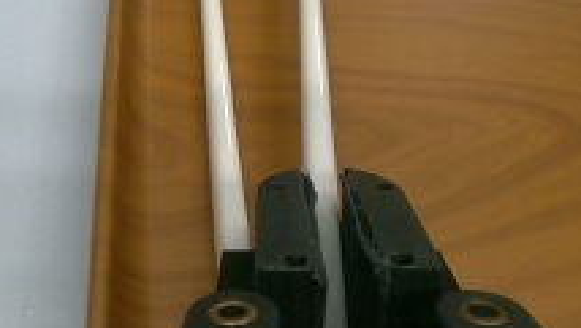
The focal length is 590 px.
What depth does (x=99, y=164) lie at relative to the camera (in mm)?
107

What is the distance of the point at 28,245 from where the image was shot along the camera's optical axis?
10.9 cm

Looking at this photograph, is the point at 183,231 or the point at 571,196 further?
the point at 571,196

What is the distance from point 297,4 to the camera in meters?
0.157

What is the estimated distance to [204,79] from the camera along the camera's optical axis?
0.459ft

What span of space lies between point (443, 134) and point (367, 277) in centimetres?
7.8

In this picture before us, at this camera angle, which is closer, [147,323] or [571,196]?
[147,323]

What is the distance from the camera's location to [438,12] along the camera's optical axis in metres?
0.181

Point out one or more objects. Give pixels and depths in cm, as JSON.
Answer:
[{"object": "tray", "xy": [568, 134], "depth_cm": 15.9}]

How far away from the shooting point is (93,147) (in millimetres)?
127

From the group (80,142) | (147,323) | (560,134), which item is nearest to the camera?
(147,323)

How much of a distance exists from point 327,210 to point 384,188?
1.0 centimetres

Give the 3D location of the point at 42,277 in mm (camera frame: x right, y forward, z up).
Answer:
(-46, 106, -21)

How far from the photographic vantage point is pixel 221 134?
0.127 meters

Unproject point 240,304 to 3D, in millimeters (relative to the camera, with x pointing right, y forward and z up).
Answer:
(-6, 70, -17)

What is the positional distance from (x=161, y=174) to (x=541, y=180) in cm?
9.1

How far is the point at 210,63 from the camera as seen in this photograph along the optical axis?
0.140 metres

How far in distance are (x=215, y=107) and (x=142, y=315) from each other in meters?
0.050
